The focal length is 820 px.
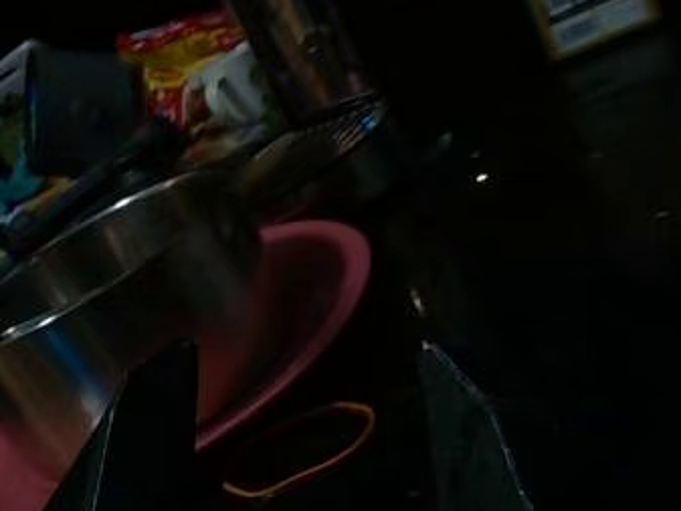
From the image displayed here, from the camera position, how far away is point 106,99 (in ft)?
2.689

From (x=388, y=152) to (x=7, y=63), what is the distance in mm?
603

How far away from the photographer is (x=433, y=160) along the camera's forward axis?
50.6 cm

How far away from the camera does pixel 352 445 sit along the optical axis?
273 mm

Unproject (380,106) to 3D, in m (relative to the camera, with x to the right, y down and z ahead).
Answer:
(0.023, -0.091, 0.508)

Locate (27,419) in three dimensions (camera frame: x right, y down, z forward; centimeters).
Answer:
(-11.8, 6.2, 29.8)

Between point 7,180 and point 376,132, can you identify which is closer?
point 376,132

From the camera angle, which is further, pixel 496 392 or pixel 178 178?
pixel 178 178

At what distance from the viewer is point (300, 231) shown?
431 mm

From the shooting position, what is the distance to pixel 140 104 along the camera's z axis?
845mm

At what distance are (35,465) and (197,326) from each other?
0.287 feet

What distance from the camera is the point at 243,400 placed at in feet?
0.996

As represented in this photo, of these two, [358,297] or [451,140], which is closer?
[358,297]

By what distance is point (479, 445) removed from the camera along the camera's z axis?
90 mm

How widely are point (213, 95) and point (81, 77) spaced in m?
0.156

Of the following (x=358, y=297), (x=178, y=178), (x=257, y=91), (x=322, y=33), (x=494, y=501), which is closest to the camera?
(x=494, y=501)

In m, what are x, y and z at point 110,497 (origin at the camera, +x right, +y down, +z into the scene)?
(-0.021, 0.022, 0.073)

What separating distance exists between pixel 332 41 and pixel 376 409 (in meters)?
0.297

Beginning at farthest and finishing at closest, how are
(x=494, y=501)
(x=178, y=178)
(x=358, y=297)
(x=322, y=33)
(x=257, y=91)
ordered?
1. (x=257, y=91)
2. (x=322, y=33)
3. (x=178, y=178)
4. (x=358, y=297)
5. (x=494, y=501)

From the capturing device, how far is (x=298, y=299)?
0.371m

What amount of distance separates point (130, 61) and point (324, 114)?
1.267 feet

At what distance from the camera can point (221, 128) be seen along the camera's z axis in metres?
0.744

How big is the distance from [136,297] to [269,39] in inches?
11.38
